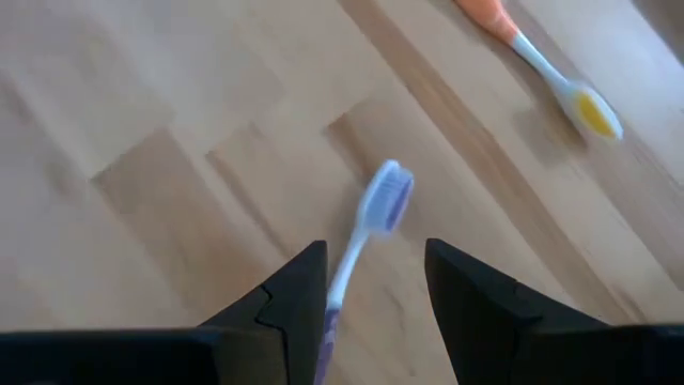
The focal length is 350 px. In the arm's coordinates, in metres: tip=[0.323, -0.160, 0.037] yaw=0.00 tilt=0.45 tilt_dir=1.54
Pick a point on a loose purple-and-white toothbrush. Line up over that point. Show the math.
Loose purple-and-white toothbrush: at (379, 203)
Going straight down, the gripper lands at: (372, 243)
Error right in the image: about 0.003 m
Error up in the image: about 0.017 m
Image right, in the arm's axes = (cos(yaw), sin(yaw)) = (cos(0.00), sin(0.00)) = (1.000, 0.000)
Image up, in the arm's axes = (-sin(yaw), cos(yaw)) = (0.000, 1.000)
Move = error right * image right + error up * image up = 0.003 * (1.000, 0.000) + 0.017 * (0.000, 1.000) = (0.003, 0.017) m
Target = tip + move = (0.323, -0.160) + (0.003, 0.017) = (0.326, -0.143) m
Length of the move = sqrt(0.003^2 + 0.017^2) = 0.017 m
Lined up before the move (within 0.02 m)? 0.017 < 0.02, so yes
